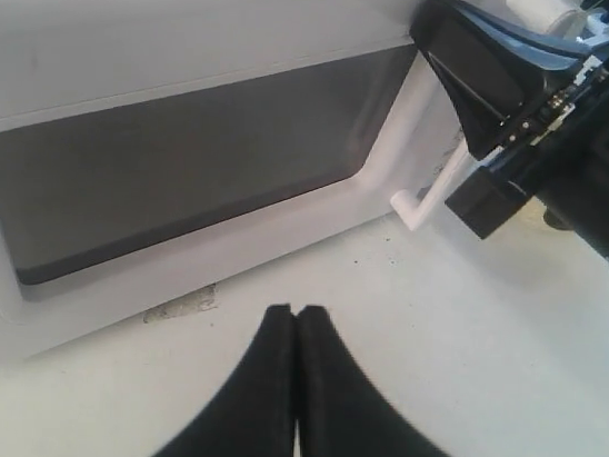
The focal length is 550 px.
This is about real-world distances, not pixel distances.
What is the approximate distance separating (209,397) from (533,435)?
21.9 centimetres

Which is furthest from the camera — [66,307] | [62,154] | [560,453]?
[560,453]

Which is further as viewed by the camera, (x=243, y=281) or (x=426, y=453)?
(x=243, y=281)

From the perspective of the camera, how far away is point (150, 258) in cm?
32.0

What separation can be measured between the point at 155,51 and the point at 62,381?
0.783ft

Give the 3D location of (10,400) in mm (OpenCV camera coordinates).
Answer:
(-172, 100, 324)

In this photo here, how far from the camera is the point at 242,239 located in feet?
1.205

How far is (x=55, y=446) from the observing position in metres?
0.314

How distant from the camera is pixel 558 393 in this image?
409mm

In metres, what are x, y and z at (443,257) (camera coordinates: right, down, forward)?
(0.118, 0.024, 0.468)

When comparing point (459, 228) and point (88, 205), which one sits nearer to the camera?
point (88, 205)

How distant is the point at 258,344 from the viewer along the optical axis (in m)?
0.098

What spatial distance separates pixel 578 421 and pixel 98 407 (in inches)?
12.67

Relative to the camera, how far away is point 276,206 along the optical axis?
1.200 feet

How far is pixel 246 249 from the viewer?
37.7 cm

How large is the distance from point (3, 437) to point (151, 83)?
0.235m

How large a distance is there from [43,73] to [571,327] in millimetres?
427

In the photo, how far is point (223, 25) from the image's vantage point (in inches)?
7.48

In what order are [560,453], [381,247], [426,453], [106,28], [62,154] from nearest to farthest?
[426,453] < [106,28] < [62,154] < [560,453] < [381,247]

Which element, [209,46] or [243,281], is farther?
[243,281]

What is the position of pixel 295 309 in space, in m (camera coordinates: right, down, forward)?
(-0.007, 0.059, 0.404)

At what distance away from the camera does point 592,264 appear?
502 mm

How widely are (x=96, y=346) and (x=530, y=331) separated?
0.321 m
